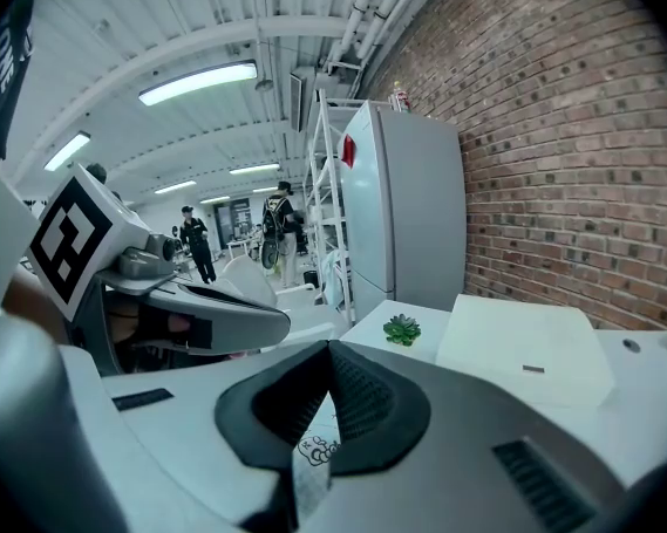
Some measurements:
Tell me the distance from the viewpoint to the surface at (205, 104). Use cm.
It's about 157.9 cm away.
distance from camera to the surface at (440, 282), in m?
Estimated at 0.873 m.
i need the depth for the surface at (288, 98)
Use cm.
192.1 cm or so.
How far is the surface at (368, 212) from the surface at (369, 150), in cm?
I'd say 28.3 cm.
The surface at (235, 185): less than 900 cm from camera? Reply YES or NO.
YES
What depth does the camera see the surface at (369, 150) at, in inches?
25.8 in or so.
